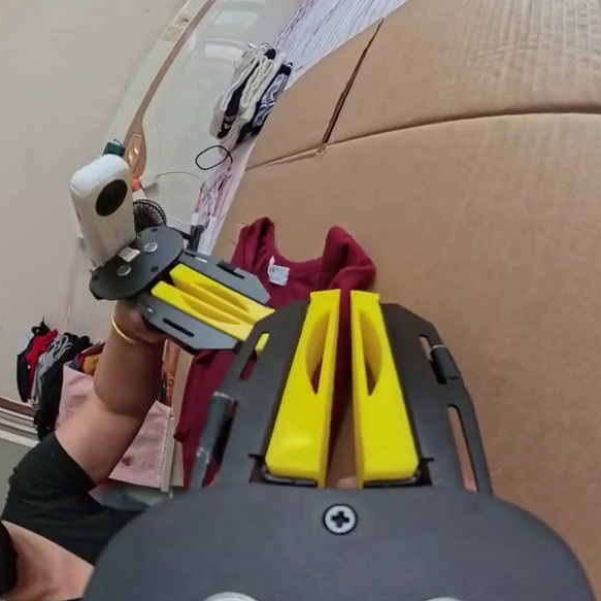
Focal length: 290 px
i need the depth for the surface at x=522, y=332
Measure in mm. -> about 138 mm
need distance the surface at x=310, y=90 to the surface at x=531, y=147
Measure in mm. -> about 649 mm
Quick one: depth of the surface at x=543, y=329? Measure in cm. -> about 12.7 cm
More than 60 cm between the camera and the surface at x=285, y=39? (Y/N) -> Y
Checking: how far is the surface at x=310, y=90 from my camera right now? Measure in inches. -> about 24.3 in
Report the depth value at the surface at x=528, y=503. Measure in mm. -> about 104 mm
